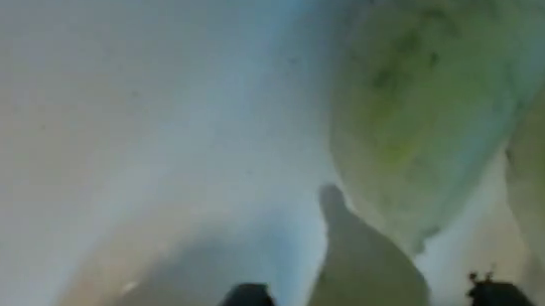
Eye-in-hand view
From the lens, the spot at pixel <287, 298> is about 17.1 cm away.
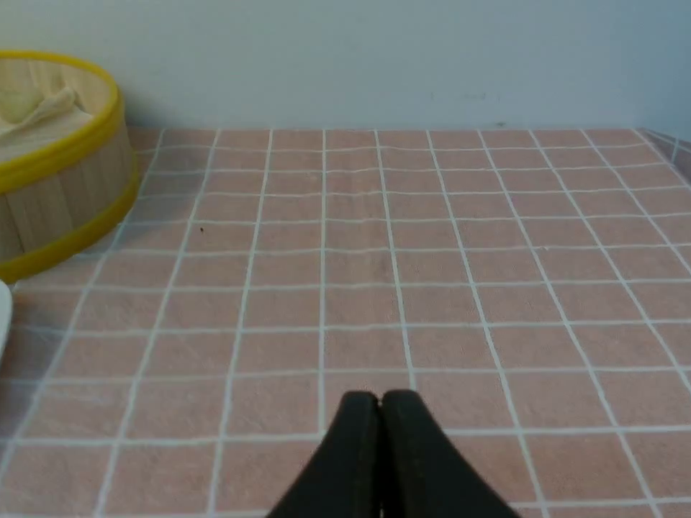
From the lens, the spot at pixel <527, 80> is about 58.6 cm away.
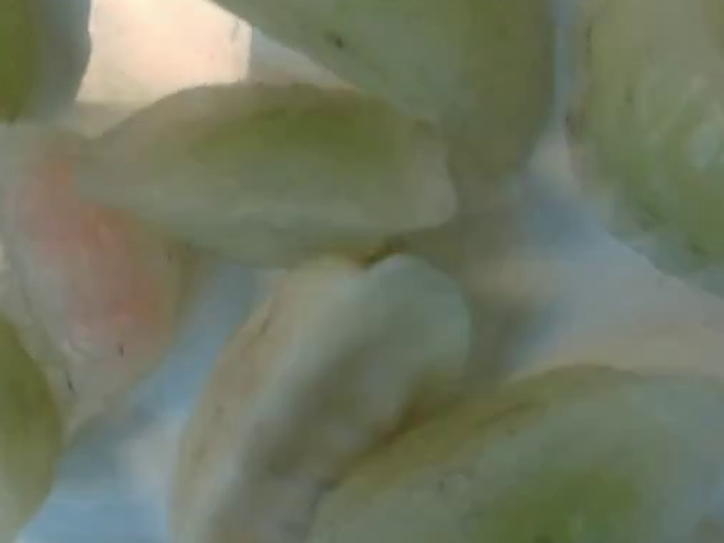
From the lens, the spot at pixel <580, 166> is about 17.3 cm away.
